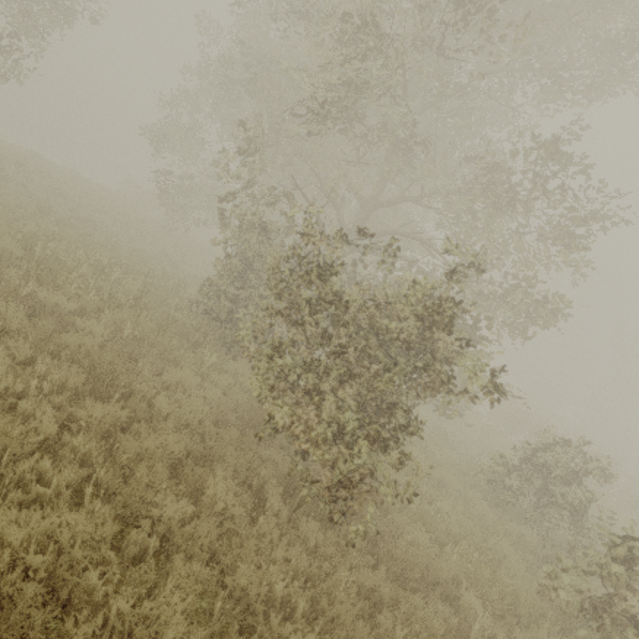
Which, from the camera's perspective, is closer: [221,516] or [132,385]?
[221,516]

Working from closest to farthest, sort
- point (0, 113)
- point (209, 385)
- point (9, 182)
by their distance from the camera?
1. point (209, 385)
2. point (9, 182)
3. point (0, 113)

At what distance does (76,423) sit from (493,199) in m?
11.1

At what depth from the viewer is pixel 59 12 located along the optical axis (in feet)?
50.4

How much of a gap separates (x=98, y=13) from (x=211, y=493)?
1931 cm

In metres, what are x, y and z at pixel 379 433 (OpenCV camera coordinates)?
(0.76, 1.50, 6.69)

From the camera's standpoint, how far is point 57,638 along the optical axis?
3511 mm

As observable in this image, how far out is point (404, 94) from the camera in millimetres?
12733

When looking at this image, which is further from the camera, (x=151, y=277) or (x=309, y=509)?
(x=151, y=277)

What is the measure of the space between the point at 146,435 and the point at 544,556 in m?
8.77

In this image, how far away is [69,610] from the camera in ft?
12.2

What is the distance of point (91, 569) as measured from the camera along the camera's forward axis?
12.4ft

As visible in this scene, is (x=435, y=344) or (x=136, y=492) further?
(x=435, y=344)

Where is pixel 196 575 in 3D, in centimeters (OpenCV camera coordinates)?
(-118, 237, 456)

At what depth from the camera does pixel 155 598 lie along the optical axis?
163 inches

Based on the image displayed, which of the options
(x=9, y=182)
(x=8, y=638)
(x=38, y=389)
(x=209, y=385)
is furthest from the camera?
(x=9, y=182)

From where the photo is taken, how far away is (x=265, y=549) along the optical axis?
548 centimetres

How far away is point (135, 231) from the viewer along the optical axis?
20.8 m

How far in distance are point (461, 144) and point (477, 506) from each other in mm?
12615

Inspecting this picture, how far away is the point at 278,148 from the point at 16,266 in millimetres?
9311

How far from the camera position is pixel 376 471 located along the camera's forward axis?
5.71 metres

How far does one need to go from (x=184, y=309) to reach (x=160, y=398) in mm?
4503
